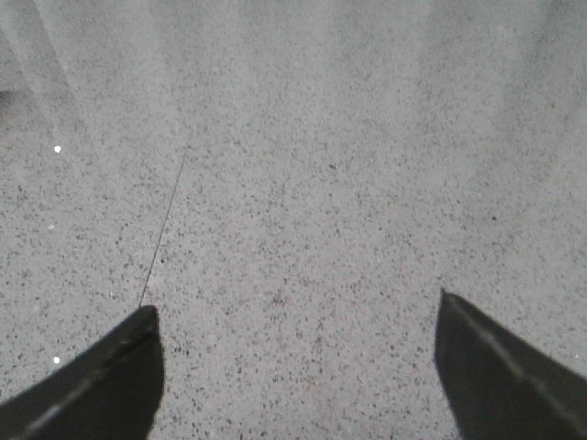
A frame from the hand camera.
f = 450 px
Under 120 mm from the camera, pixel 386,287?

No.

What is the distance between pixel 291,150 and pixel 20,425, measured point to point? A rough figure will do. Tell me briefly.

The direct distance between pixel 291,150 and pixel 20,425 works out to 332 mm.

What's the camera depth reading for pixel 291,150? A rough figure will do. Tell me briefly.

From the viewpoint of this photo, pixel 291,150 is 385 mm away.

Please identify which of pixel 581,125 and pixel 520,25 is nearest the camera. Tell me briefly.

Of pixel 581,125 and pixel 520,25, the lower depth value goes to pixel 581,125.

